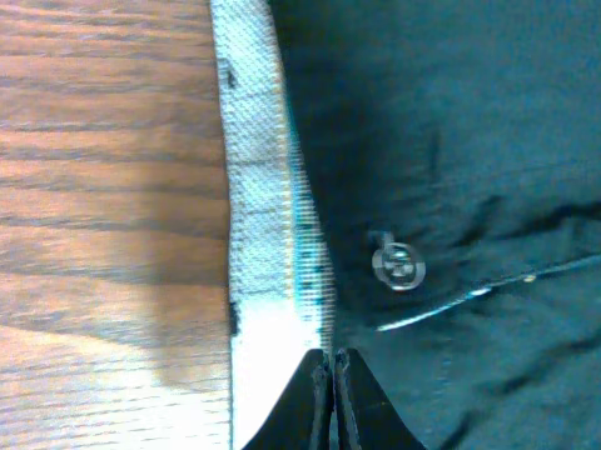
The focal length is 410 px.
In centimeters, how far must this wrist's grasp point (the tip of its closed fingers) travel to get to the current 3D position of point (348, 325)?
3.4

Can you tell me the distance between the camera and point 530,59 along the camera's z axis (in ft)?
0.459

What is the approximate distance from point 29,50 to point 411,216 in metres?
0.128

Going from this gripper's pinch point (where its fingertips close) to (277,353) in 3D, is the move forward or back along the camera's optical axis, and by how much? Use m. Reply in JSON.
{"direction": "forward", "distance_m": 0.034}

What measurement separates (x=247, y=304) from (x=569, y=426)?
122 mm

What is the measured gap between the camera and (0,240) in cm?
12.6

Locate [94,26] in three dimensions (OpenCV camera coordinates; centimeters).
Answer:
(-6.3, -6.1, 13.0)

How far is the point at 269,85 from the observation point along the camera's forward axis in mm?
130

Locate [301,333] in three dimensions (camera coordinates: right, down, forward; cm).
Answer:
(0.0, 3.4, 12.8)

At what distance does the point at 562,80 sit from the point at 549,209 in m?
0.049

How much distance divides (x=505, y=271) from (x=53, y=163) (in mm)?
148

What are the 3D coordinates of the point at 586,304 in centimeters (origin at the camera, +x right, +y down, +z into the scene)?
(10.2, 2.9, 13.6)

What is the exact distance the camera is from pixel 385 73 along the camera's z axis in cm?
13.3

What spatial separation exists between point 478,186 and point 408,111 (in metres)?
0.035

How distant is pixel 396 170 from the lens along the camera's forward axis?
0.133m

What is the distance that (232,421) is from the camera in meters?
0.132

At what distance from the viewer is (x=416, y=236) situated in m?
0.131

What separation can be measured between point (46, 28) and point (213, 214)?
7.5cm

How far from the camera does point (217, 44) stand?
0.132 meters

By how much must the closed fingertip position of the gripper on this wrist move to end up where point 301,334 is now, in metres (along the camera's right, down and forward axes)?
(-0.007, 0.001, 0.033)

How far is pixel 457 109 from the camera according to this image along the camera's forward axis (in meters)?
0.136

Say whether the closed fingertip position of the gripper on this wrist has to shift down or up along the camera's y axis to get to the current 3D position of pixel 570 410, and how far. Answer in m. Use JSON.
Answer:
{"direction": "down", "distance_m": 0.032}
